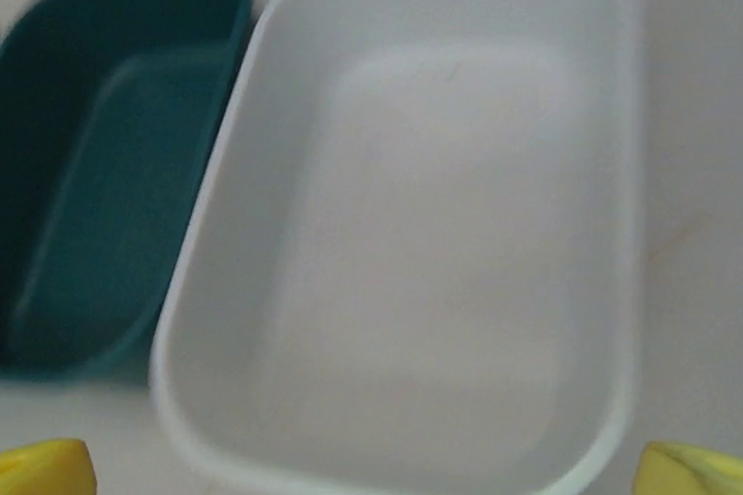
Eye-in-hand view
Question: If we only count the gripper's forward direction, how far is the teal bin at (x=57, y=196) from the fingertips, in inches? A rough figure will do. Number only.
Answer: 10

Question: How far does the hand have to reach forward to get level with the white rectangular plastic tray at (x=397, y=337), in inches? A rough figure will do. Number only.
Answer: 5

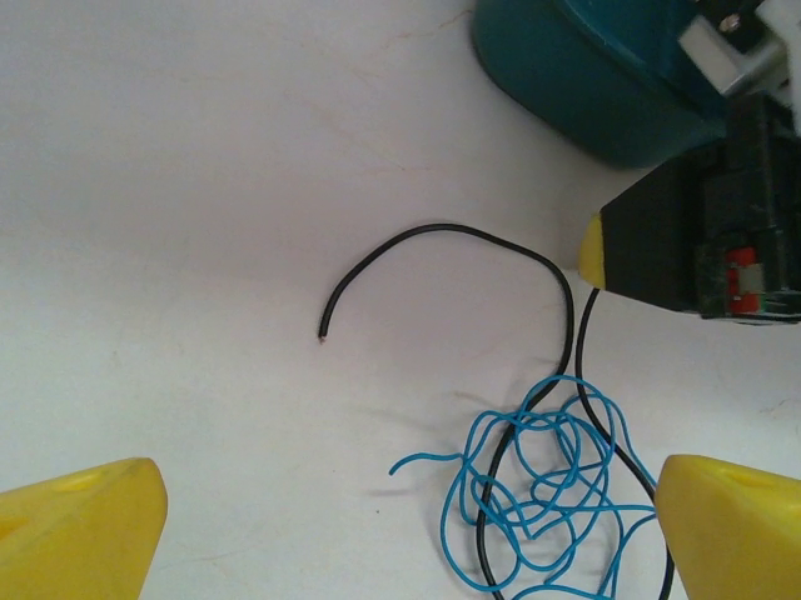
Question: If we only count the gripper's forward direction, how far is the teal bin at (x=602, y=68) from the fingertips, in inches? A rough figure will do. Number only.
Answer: 7

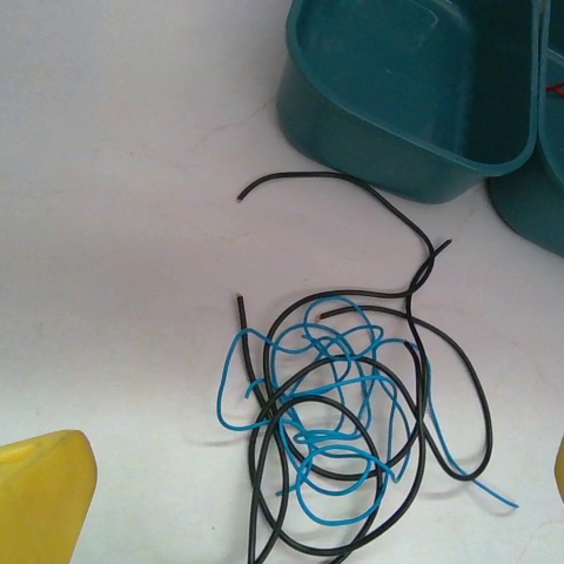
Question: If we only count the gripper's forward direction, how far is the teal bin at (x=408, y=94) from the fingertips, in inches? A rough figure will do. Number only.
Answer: 12

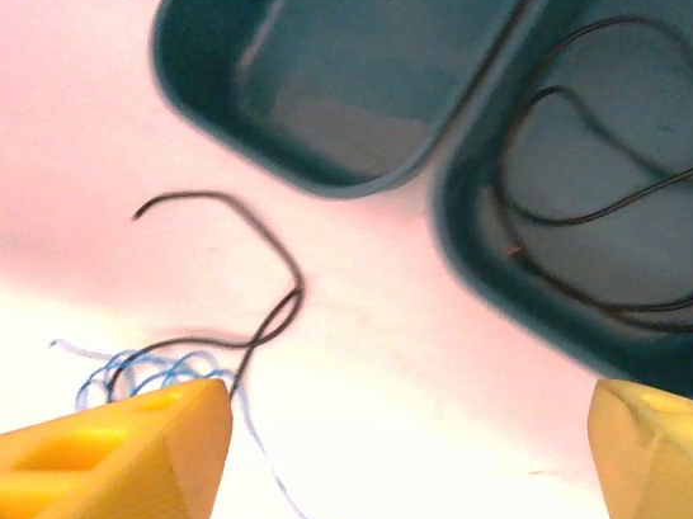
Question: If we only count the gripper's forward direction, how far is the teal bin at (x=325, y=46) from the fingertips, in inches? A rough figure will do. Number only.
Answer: 10

